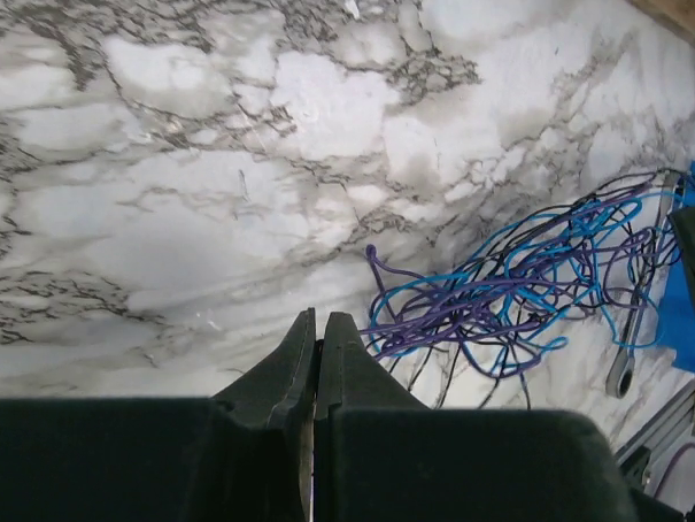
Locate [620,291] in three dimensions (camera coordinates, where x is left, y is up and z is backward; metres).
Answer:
(-0.259, -0.029, -0.423)

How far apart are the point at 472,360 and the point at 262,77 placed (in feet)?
0.679

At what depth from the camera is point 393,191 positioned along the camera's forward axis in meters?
0.219

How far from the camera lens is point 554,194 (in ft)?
1.036

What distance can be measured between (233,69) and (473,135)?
0.142 m

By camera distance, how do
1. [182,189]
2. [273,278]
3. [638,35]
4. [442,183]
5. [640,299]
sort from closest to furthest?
[182,189] < [273,278] < [442,183] < [638,35] < [640,299]

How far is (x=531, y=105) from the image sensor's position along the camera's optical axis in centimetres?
27.9

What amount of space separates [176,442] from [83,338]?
13.7 centimetres

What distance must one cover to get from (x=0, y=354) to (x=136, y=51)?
101 mm

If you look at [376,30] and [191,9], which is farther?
[376,30]

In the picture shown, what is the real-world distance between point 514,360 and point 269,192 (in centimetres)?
22.9

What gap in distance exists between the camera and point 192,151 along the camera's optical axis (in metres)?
0.157

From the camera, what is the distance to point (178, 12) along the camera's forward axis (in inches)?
5.77

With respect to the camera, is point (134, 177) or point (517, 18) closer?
point (134, 177)

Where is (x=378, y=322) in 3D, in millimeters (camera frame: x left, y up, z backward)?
(-16, -31, -228)

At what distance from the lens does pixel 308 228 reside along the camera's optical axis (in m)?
0.193

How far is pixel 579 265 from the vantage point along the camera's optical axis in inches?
13.83

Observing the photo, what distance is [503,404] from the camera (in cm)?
32.5

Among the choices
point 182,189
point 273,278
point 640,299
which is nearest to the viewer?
point 182,189

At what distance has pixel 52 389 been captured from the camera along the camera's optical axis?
14.3 centimetres

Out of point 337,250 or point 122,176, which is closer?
point 122,176

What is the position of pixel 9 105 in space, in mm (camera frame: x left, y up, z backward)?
(94, 43, -124)

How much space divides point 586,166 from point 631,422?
35.5 centimetres
